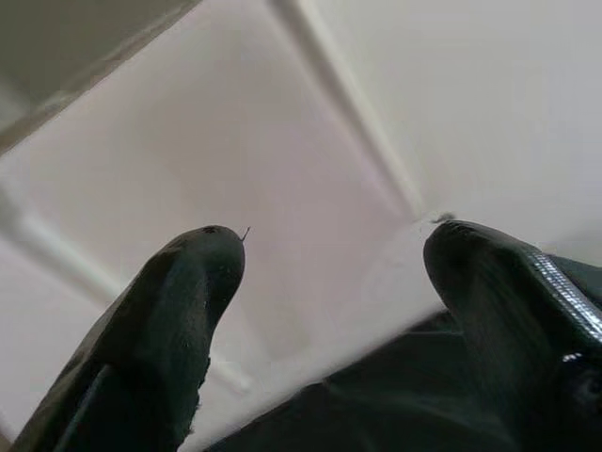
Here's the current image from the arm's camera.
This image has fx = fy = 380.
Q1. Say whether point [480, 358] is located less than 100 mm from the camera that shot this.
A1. Yes.

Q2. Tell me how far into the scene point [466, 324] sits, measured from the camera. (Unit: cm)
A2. 8.5 cm.

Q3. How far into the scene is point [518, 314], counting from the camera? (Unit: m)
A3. 0.066 m.

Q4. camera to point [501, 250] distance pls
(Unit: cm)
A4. 7.2 cm.

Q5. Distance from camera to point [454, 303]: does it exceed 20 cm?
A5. No.

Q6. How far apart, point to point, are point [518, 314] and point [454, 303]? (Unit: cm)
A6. 2.5 cm.

